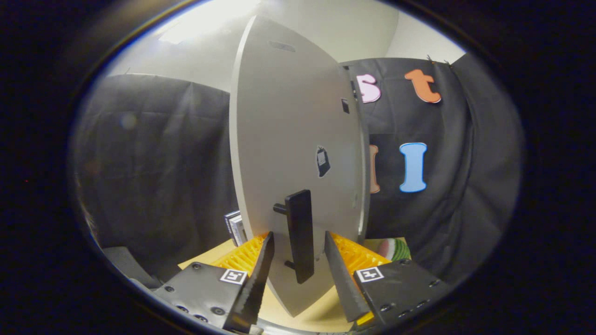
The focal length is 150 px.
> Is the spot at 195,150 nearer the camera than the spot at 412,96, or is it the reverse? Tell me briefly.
The spot at 412,96, by the look of it.
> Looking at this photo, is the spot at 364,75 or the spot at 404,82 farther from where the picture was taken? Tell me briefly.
It would be the spot at 364,75.
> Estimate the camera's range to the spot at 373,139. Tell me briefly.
It's 0.718 m away.
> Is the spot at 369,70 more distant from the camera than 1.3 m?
No
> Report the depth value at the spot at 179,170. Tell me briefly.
Estimated at 0.722 m.
